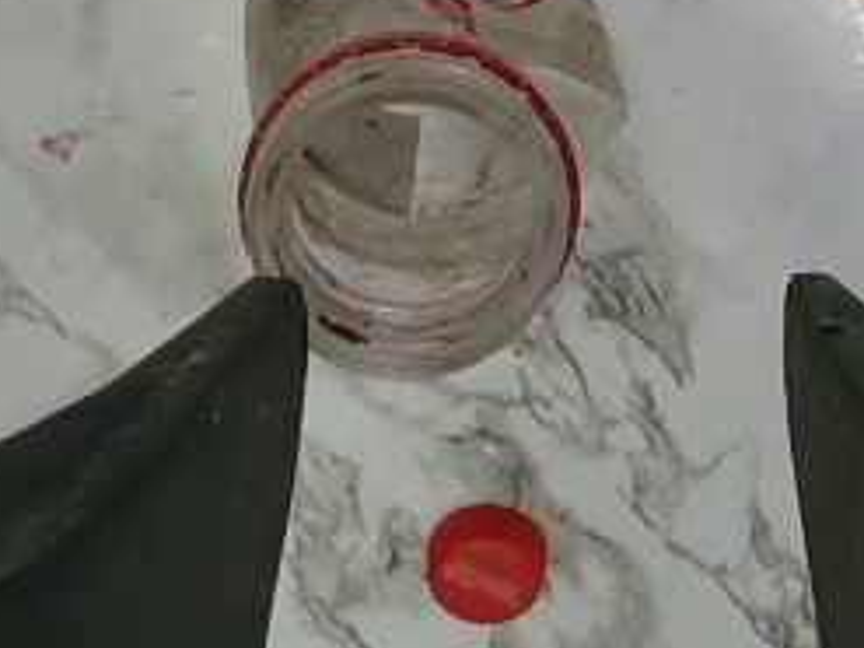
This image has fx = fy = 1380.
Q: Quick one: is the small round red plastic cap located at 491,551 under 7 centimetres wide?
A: Yes
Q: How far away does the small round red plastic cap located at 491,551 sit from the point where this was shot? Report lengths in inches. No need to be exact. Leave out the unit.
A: 13
